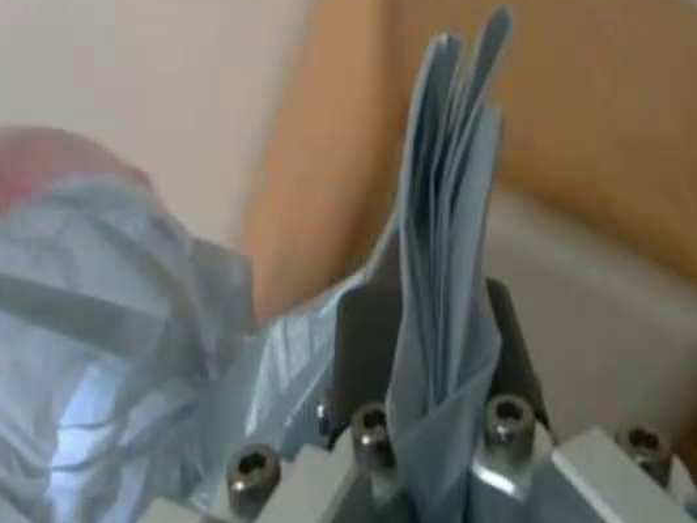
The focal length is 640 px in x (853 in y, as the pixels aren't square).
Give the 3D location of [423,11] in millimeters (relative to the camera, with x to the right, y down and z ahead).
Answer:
(32, -81, 269)

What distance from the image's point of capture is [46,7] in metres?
0.544

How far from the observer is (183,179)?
0.644 m

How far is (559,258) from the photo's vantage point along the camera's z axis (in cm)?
24.2

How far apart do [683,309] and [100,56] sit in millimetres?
501

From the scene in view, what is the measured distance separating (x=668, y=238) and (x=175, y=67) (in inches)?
17.64

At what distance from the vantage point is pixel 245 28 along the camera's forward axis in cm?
55.4

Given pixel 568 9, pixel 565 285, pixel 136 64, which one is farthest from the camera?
pixel 136 64

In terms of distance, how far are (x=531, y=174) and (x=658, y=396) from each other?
11.0cm

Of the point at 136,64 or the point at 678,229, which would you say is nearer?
the point at 678,229

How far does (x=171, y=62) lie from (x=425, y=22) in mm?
369

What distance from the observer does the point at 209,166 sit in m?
0.633

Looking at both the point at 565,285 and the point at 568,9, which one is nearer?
the point at 565,285

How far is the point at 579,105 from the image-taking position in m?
0.286

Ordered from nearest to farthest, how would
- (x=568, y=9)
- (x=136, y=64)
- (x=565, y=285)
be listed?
(x=565, y=285)
(x=568, y=9)
(x=136, y=64)

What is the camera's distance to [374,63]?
0.762ft

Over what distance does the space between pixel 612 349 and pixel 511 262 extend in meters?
0.062

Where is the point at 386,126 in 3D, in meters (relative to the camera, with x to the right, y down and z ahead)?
(0.013, -0.035, 0.214)

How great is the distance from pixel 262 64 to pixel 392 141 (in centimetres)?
38.3

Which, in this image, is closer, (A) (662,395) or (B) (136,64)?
(A) (662,395)

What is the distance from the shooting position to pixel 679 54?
40.9cm

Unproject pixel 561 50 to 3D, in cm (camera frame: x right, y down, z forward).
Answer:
(10.8, -8.1, 31.5)

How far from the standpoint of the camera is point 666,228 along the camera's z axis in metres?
0.255
